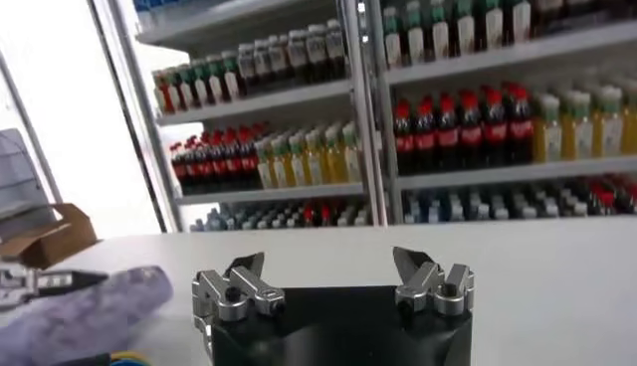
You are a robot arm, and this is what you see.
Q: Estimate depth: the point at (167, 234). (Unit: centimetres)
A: Roughly 85 cm
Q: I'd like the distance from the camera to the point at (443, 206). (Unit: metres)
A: Roughly 1.24 m
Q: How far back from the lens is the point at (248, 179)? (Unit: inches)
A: Roughly 54 in
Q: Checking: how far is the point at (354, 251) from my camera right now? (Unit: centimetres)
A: Roughly 59 cm
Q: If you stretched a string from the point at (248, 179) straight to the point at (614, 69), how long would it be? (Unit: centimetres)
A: Roughly 140 cm
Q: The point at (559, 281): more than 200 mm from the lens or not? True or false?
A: True
